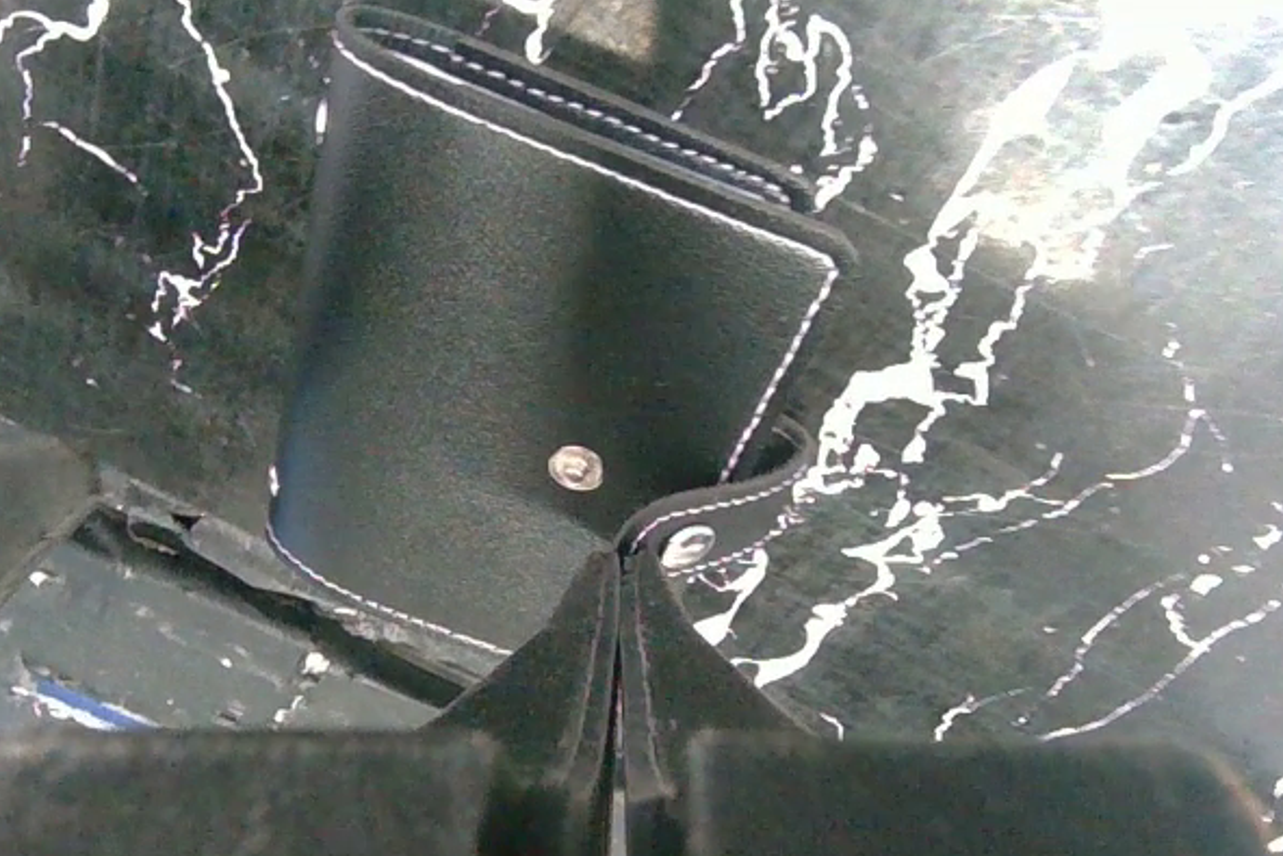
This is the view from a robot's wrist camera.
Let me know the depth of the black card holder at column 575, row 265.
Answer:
13.3 centimetres
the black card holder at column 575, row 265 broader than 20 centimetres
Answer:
no
